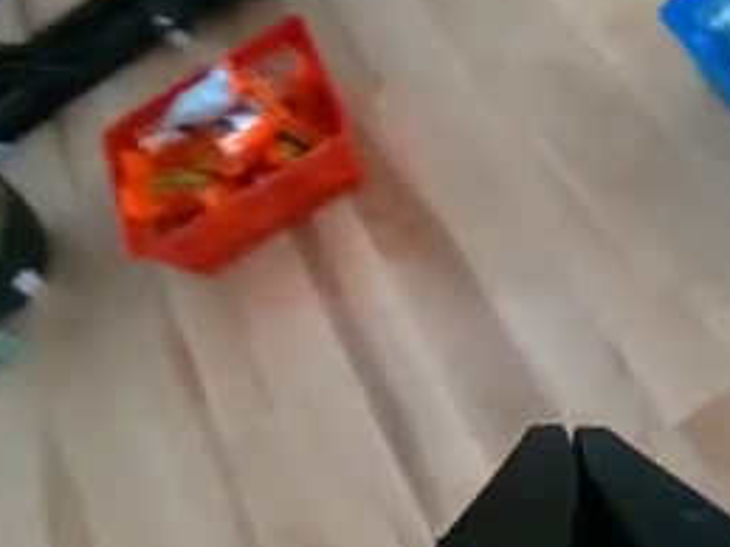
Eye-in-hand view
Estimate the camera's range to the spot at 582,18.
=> 0.564m
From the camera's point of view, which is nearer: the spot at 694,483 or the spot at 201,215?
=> The spot at 694,483
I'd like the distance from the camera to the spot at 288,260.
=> 0.581m
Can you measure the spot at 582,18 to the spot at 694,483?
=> 0.301m
